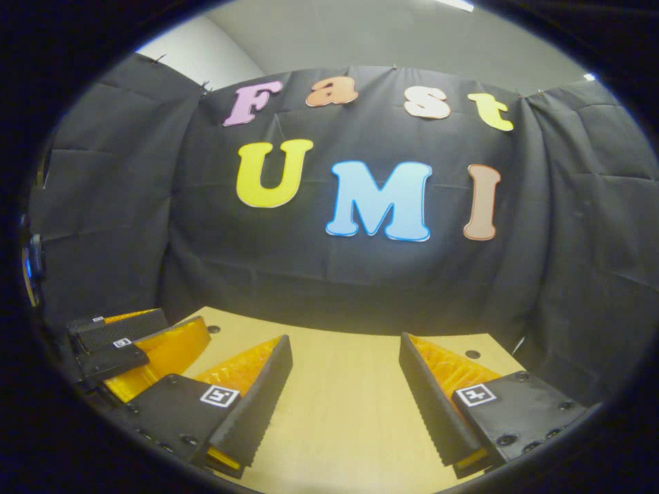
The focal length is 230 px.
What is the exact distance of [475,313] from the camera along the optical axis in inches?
25.32

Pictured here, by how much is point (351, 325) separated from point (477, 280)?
1.576 ft

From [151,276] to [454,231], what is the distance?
1351 millimetres

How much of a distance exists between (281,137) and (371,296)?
2.467ft

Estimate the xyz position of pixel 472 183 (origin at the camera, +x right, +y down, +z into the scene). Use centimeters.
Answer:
(46.6, -25.4, 61.7)

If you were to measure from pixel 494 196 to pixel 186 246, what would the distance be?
1.298 m

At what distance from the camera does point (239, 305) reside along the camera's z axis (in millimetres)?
882

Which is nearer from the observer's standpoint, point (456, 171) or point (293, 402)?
point (293, 402)

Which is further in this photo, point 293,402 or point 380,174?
point 380,174

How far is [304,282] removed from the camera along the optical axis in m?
0.792

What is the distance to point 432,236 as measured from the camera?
667mm

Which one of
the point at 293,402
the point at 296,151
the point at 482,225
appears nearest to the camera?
the point at 293,402

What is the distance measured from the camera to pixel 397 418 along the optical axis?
313 millimetres

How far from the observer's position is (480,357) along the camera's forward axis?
52.9cm

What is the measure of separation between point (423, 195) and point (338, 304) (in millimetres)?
506

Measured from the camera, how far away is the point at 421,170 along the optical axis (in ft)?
2.162

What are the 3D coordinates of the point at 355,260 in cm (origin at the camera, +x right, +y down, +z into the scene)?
(8.7, 4.8, 73.8)

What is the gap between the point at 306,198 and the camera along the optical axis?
0.768 metres

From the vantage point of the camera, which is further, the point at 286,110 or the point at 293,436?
the point at 286,110

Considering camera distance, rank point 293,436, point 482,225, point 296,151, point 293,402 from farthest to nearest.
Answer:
1. point 296,151
2. point 482,225
3. point 293,402
4. point 293,436

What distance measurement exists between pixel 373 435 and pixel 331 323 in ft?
1.710

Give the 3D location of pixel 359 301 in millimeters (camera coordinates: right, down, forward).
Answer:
(102, 209, 745)

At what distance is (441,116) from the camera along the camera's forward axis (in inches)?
24.47
